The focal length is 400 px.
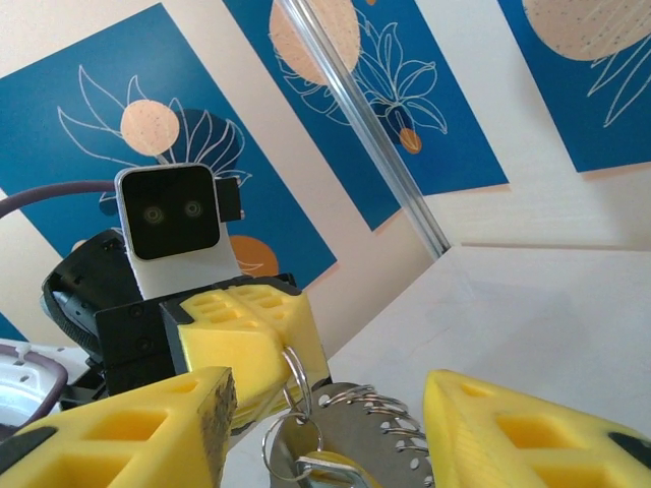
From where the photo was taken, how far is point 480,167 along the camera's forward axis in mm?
734

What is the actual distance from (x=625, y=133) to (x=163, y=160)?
733 mm

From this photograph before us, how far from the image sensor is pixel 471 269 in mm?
789

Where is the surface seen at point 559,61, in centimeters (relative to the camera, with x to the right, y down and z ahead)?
(30.5, -23.6, 51.1)

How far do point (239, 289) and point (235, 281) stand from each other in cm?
1.4

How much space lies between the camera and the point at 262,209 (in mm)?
829

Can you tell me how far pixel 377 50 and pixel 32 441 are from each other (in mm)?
813

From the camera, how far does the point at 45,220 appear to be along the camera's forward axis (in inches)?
26.93

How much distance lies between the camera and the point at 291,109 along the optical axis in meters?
0.851

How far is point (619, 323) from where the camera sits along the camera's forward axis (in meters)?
0.480

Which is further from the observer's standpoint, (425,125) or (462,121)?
(425,125)

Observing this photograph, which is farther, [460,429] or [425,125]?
[425,125]

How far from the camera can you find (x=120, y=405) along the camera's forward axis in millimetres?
72

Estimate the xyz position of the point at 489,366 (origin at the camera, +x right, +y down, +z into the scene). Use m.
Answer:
(0.228, 0.168, 0.544)

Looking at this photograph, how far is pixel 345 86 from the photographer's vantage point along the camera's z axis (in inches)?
34.36

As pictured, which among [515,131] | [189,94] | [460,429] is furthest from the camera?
[189,94]

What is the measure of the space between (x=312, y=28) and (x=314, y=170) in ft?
0.976
